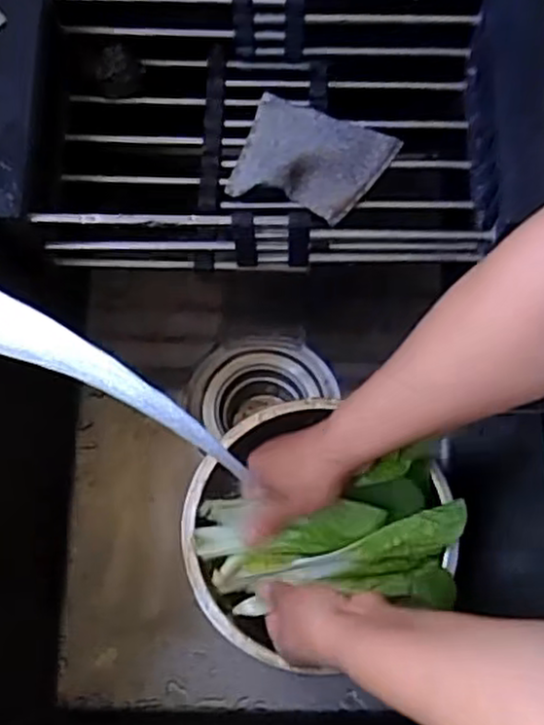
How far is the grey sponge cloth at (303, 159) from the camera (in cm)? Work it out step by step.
Opposite edges: (252, 121), (387, 168)
True span ≈ 10.9 cm
Span in pixels = sqrt((387 - 252)^2 + (168 - 121)^2) = 143 px
Focal length ≈ 720 px
Depth = focal length * true span / span in pixels = 720 * 10.9 / 143 = 54.9 cm
